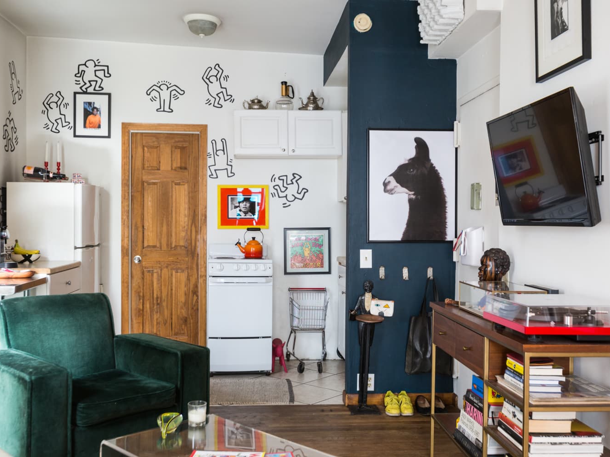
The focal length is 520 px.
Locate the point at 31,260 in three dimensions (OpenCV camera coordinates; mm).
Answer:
(-2128, 251, 4060)

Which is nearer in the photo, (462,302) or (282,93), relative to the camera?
(462,302)

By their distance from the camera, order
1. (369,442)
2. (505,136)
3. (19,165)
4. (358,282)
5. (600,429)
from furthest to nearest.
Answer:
(19,165)
(358,282)
(369,442)
(505,136)
(600,429)

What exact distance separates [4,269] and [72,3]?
2125 mm

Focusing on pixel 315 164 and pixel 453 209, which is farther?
pixel 315 164

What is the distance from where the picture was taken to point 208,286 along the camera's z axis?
4700 mm

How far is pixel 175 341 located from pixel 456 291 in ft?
7.10

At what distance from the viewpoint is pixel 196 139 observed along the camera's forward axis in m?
5.12

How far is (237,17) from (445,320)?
9.79 ft

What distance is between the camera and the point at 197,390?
2.85m

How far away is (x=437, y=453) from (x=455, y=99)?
2504 millimetres

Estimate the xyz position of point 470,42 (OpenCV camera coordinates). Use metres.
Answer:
(1.13, -1.27, 3.59)

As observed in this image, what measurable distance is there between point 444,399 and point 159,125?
351 centimetres

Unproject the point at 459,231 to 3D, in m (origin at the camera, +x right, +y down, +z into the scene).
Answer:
(1.16, 0.02, 3.94)

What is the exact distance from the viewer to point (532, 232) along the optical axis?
265cm

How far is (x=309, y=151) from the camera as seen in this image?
4918 millimetres

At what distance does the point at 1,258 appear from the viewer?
371cm

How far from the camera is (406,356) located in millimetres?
3942

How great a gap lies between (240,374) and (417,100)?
2782 mm

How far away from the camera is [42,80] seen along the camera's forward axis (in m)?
4.89

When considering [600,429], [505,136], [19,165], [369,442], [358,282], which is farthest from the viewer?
[19,165]

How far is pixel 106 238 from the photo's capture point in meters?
4.98
